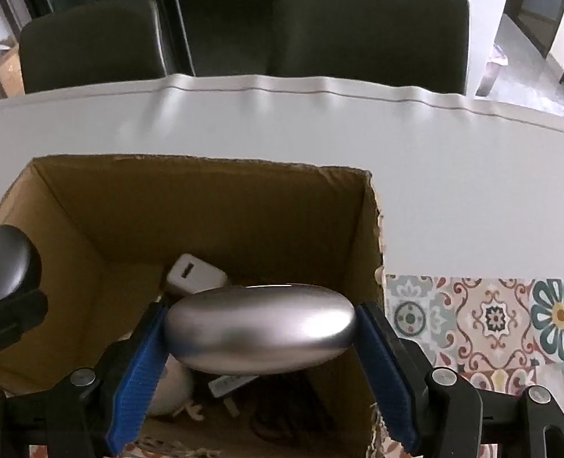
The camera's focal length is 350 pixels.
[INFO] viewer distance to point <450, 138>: 41.1 centimetres
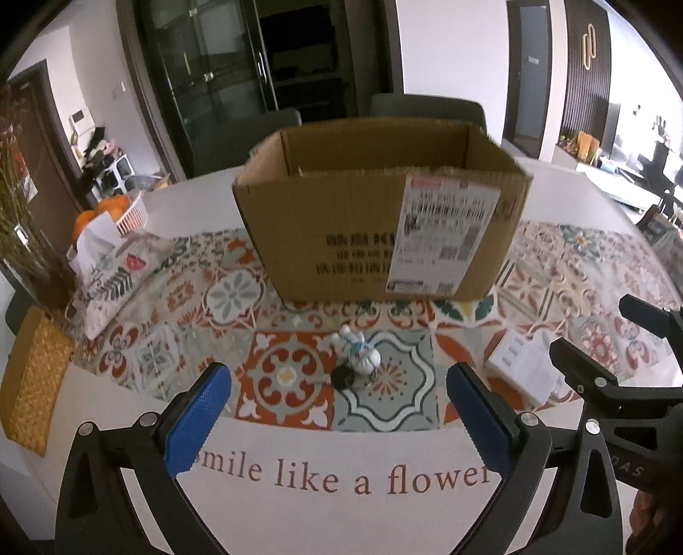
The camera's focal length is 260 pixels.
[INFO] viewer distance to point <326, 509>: 15.8 centimetres
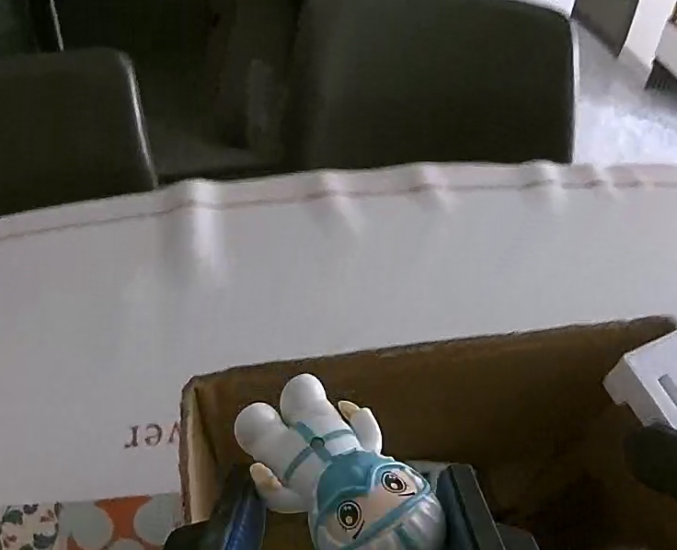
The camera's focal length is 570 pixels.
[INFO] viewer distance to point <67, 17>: 257.0 centimetres
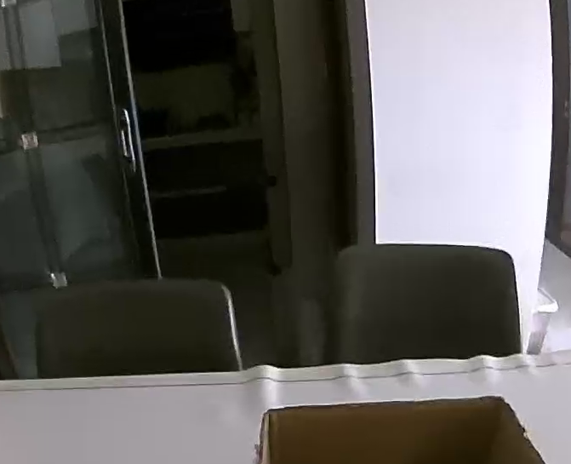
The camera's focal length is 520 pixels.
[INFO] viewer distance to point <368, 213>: 160.9 centimetres
